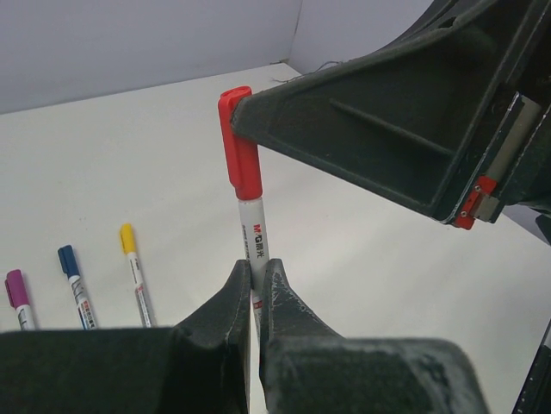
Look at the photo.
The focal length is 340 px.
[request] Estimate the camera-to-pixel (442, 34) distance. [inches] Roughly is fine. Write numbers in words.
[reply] Four inches
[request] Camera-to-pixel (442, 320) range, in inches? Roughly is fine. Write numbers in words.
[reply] Sixteen inches
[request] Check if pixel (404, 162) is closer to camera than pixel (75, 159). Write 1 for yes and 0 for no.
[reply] 1
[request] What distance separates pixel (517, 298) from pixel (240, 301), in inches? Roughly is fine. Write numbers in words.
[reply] Twenty inches
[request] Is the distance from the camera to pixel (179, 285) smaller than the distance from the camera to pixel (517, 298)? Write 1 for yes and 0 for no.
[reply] 1
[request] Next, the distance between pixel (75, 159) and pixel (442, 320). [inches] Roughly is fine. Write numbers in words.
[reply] Twenty inches
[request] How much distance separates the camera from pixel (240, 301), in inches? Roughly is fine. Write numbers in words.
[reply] Four inches
